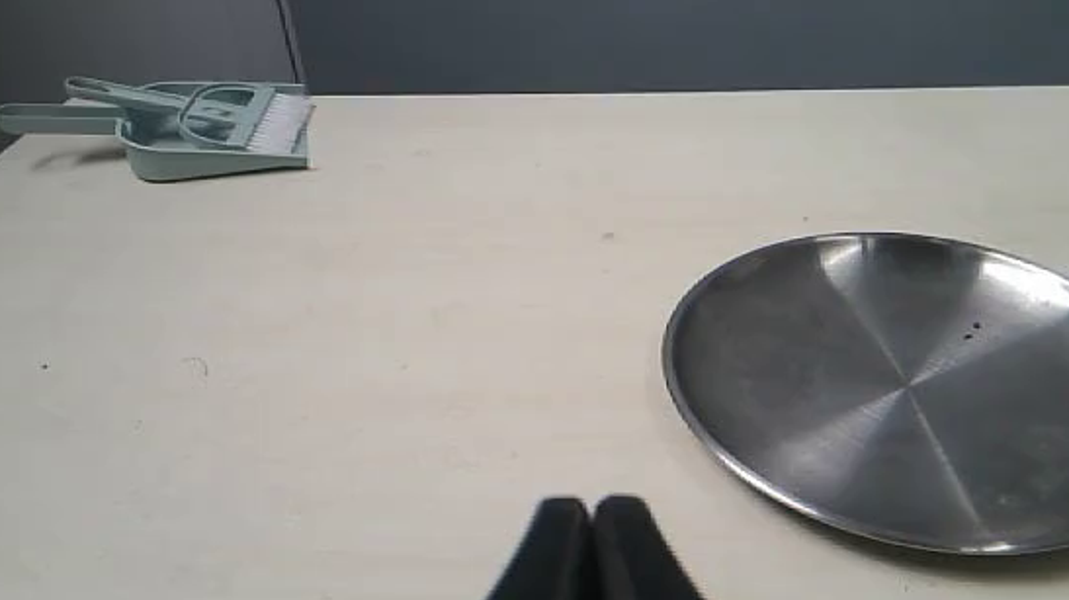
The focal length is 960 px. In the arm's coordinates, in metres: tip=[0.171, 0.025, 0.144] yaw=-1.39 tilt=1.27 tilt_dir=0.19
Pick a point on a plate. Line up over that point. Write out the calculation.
Plate: at (927, 387)
Where the gripper would land: below the image
Error right in the image ~ 0.136 m
Error up in the image ~ 0.216 m
Image right, in the arm's axes = (cos(yaw), sin(yaw)) = (cos(-1.39), sin(-1.39)) = (0.180, -0.984)
Image up, in the arm's axes = (-sin(yaw), cos(yaw)) = (0.984, 0.180)
Move = error right * image right + error up * image up = 0.136 * (0.180, -0.984) + 0.216 * (0.984, 0.180) = (0.237, -0.095) m
New position = tip + move = (0.171, 0.025) + (0.237, -0.095) = (0.408, -0.070) m
Distance to move = sqrt(0.237**2 + (-0.095)**2) = 0.255 m
Already lined up (within 0.02 m)? 0.255 >= 0.02, so no
